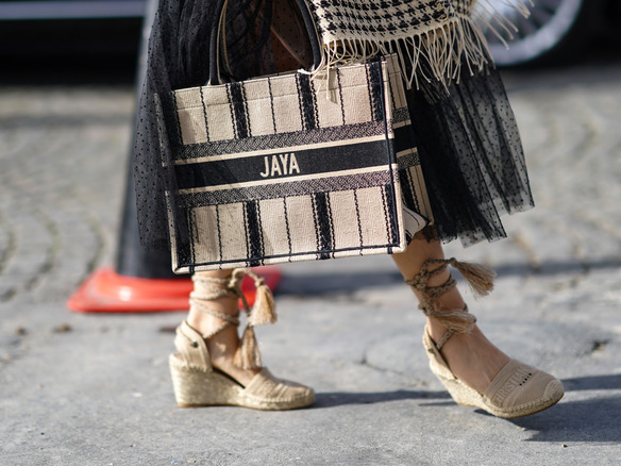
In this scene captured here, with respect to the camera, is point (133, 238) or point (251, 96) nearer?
point (251, 96)

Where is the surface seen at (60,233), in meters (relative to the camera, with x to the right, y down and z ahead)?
(-1.17, 0.00, 3.96)

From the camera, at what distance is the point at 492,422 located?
203 cm

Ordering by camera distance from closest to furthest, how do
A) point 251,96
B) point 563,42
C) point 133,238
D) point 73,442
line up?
1. point 251,96
2. point 73,442
3. point 133,238
4. point 563,42

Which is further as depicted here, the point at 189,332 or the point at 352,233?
the point at 189,332

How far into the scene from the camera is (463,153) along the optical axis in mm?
1957

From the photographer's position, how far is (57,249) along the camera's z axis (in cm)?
377

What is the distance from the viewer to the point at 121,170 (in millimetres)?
4884

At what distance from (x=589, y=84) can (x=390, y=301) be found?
3.42m

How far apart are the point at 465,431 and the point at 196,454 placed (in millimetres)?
636

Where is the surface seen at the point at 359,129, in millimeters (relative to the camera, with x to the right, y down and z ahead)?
(100, -210, 1689)

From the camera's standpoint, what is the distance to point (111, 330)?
9.62 ft

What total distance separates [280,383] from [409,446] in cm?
42

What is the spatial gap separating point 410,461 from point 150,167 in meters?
0.87

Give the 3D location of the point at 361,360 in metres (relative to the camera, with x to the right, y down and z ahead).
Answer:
(0.15, 0.38, 2.53)

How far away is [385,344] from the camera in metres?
2.62

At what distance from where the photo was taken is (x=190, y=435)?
6.75 ft

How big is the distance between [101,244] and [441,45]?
7.81 ft

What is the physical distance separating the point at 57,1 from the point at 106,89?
83cm

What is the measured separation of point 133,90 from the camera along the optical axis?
6577 mm

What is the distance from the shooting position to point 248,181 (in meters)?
1.76

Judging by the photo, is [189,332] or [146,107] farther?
[189,332]

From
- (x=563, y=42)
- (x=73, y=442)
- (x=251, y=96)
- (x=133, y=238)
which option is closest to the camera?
(x=251, y=96)
